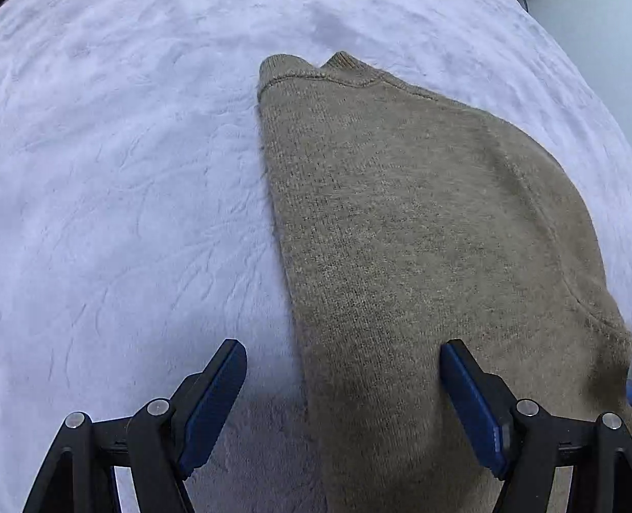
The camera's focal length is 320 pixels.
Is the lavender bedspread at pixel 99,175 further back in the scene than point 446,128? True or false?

False.

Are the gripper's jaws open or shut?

Open

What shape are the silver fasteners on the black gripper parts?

The silver fasteners are round.

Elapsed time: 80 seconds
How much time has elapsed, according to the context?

80 seconds

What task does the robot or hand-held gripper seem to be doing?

Folding or handling a garment

